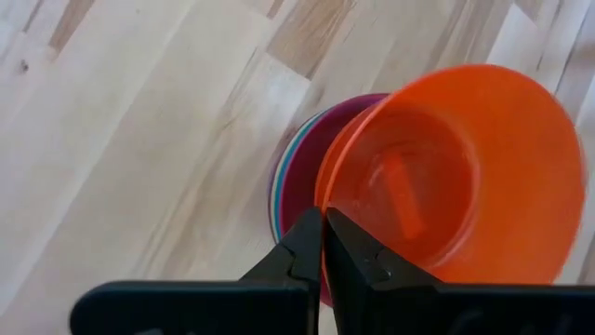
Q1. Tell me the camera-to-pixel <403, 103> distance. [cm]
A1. In camera coordinates, pixel <403, 103> has a depth of 13.8 centimeters.

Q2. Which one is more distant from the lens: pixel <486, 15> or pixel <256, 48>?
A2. In this photo, of pixel <486, 15> and pixel <256, 48>, the more distant one is pixel <486, 15>.

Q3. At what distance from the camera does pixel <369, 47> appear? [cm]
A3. From the viewpoint of this photo, pixel <369, 47> is 22.9 centimeters away.

